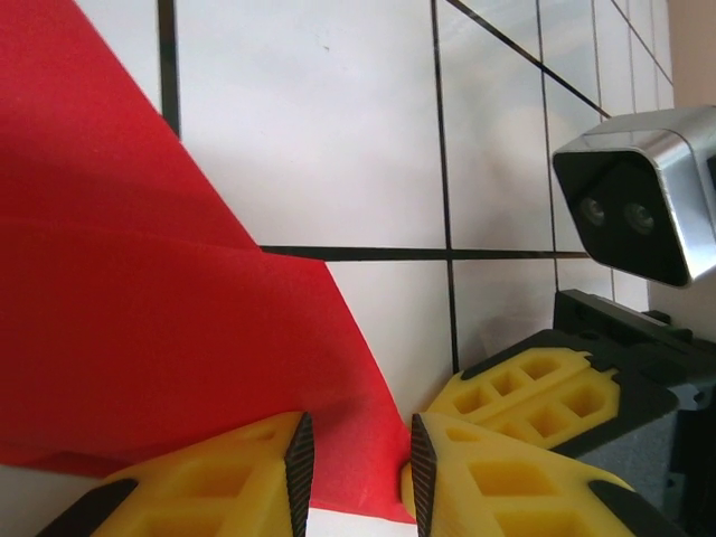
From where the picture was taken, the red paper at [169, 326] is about 8.3 cm away.
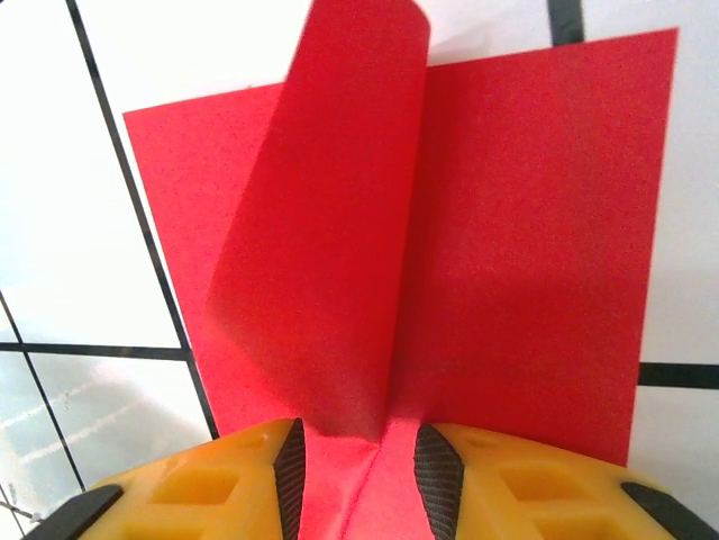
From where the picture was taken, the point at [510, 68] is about 6.2 cm away.
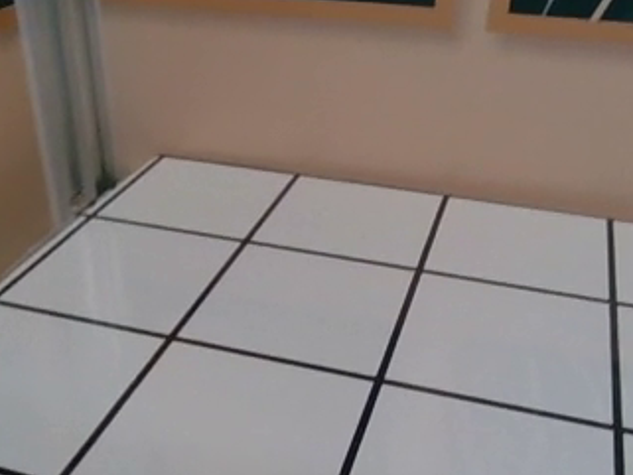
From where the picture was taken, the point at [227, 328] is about 37.4 cm away.
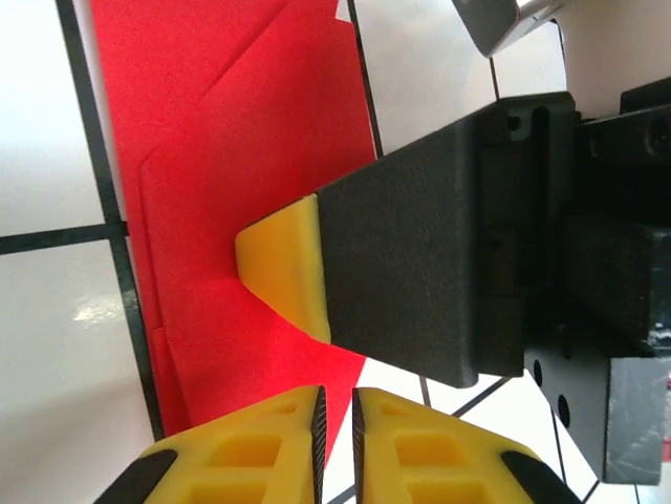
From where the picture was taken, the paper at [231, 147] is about 12.6 cm away.
